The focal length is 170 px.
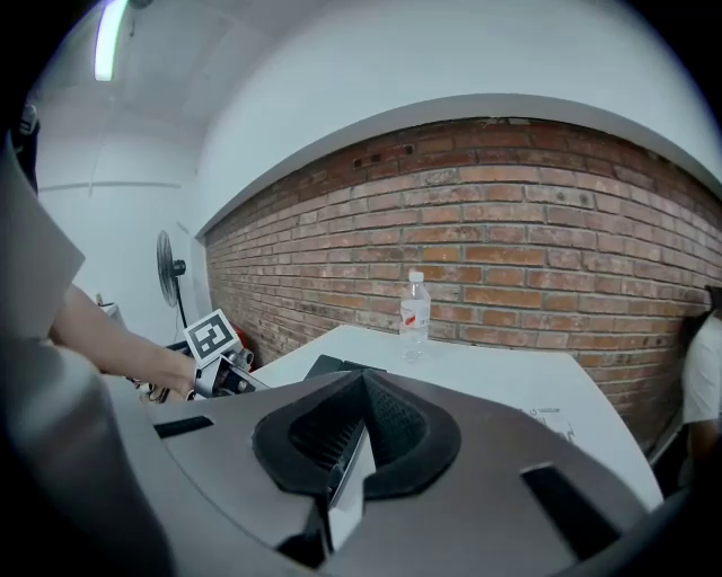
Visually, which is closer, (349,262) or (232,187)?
(349,262)

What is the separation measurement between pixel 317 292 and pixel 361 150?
0.611 m

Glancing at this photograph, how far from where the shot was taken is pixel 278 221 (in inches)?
33.01

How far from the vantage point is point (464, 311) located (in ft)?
1.514

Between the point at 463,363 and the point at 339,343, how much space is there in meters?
0.367

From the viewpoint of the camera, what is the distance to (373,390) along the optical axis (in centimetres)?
9.2

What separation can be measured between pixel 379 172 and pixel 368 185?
59 mm

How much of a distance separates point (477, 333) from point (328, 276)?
1.895 ft

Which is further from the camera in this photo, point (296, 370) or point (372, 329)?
point (372, 329)

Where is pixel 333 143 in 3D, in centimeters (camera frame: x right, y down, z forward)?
(-10.3, -51.1, 49.7)

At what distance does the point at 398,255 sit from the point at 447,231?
0.166 m

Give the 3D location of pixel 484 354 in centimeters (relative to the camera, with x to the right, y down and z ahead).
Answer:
(34.5, 19.1, 40.3)

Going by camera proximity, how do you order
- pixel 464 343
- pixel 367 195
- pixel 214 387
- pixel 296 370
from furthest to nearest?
pixel 367 195 > pixel 464 343 > pixel 296 370 > pixel 214 387

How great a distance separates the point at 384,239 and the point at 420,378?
0.426 meters

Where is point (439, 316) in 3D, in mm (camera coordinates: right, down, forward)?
(240, 91, 501)

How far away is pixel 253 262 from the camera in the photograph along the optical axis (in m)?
1.031

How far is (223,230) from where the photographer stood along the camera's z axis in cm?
130.0

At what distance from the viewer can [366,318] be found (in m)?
0.635

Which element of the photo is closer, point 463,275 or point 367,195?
point 463,275

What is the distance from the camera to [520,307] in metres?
0.376

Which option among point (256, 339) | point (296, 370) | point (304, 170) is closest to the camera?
point (296, 370)

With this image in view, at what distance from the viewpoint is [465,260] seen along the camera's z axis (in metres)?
0.443

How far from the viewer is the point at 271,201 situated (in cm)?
85.4
